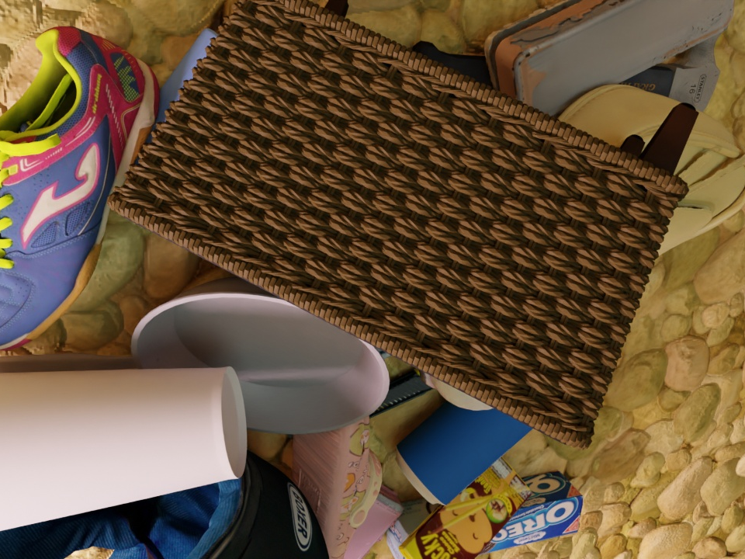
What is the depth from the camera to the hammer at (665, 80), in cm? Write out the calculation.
Opposite edges: (412, 48), (715, 44)
True size across the view: about 27.3 cm
Size in pixels = sqrt((715 - 412)^2 + (48 - 44)^2) = 303 px
Focal length: about 710 px
Depth = focal length * true size / size in pixels = 710 * 27.3 / 303 = 64.0 cm
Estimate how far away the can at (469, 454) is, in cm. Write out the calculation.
Opposite edges: (421, 495), (511, 416)
True size across the view: about 12.4 cm
Size in pixels = sqrt((511 - 421)^2 + (495 - 416)^2) = 120 px
Depth = focal length * true size / size in pixels = 710 * 12.4 / 120 = 73.4 cm
